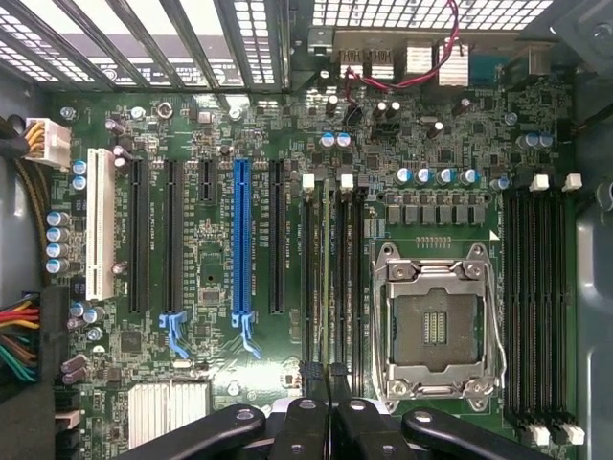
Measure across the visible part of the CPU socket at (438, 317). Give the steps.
True size: about 8.3 cm
Edge pixels: (437, 397), (439, 260)
Apparent size = sqrt((439 - 437)^2 + (397 - 260)^2) = 137 px
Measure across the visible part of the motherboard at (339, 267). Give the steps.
True size: about 31.9 cm
Edge pixels: (48, 267), (573, 267)
Apparent size = 573 - 48 = 525 px
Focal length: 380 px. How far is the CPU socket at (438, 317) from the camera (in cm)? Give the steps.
Distance = focal length * true size / apparent size = 380 * 8.3 / 137 = 23.0 cm
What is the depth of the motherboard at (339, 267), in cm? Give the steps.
Distance = focal length * true size / apparent size = 380 * 31.9 / 525 = 23.1 cm
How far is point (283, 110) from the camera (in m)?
0.232
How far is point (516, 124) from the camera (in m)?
0.237
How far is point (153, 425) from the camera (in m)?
0.215
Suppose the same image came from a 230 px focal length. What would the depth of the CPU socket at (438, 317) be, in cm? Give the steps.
Distance = focal length * true size / apparent size = 230 * 8.3 / 137 = 13.9 cm
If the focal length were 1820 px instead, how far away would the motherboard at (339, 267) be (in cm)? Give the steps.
Distance = focal length * true size / apparent size = 1820 * 31.9 / 525 = 110.6 cm
